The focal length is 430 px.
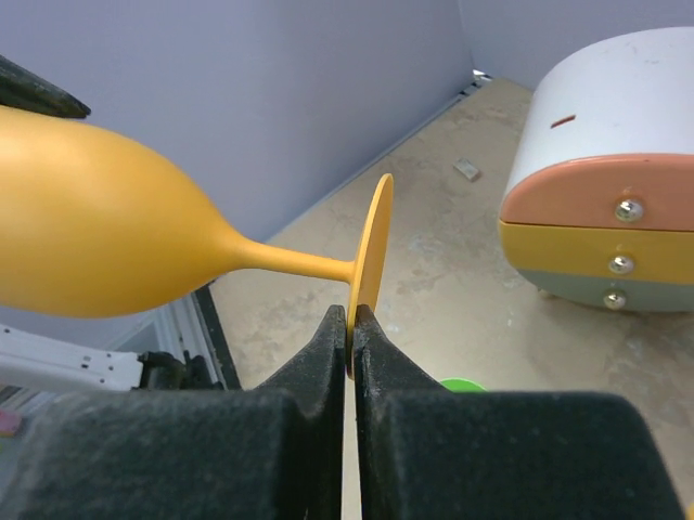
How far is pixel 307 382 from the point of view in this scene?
0.082m

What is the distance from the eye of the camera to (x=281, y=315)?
0.718 meters

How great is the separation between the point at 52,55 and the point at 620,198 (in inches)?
26.70

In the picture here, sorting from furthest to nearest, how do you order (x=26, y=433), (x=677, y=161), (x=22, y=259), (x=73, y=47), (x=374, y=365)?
1. (x=26, y=433)
2. (x=73, y=47)
3. (x=677, y=161)
4. (x=22, y=259)
5. (x=374, y=365)

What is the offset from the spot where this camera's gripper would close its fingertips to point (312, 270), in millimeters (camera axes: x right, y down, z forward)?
(-14, -14, 10)

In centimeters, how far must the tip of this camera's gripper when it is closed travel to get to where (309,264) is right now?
2.4

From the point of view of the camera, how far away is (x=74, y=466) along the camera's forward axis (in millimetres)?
31

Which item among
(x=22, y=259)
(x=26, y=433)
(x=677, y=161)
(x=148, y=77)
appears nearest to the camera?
(x=22, y=259)

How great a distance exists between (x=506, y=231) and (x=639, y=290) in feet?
0.493

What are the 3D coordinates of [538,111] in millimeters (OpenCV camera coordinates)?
(189, -159, 434)

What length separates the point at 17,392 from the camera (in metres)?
0.846

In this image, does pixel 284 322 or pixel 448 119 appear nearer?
pixel 284 322

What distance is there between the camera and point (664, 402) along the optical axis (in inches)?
17.21

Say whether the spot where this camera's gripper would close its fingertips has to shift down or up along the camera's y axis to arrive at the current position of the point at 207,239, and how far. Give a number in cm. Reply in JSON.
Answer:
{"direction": "up", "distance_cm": 2.6}

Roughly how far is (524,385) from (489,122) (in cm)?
48.0

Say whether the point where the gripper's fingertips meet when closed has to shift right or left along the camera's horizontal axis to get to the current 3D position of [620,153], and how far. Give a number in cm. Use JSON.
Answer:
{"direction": "right", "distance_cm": 20.7}

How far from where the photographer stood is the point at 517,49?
72.8 centimetres

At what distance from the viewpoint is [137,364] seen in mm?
558

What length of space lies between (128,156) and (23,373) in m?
0.455

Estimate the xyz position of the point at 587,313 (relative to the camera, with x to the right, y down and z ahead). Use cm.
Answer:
(28.5, 5.9, 51.7)

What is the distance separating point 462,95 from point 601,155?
23.59 inches

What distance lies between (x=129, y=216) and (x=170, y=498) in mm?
139

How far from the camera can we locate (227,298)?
0.797 metres

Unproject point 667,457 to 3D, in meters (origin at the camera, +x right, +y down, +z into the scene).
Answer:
(0.307, 0.188, 0.412)

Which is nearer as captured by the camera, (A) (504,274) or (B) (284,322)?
(A) (504,274)

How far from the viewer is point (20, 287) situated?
145 mm
